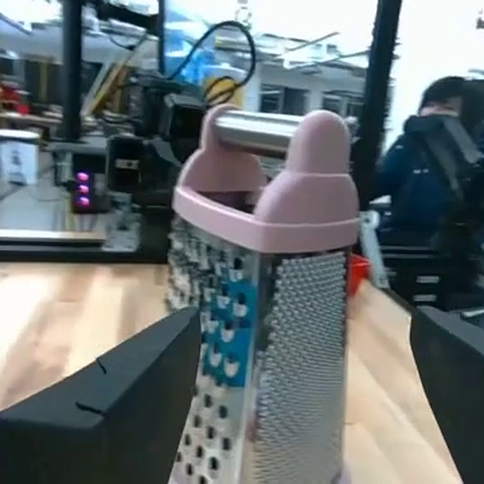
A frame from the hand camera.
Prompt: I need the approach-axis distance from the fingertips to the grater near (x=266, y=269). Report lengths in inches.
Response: approx. 4.2 inches

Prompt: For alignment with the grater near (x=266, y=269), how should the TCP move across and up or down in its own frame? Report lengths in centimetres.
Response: left 1.2 centimetres and down 3.1 centimetres

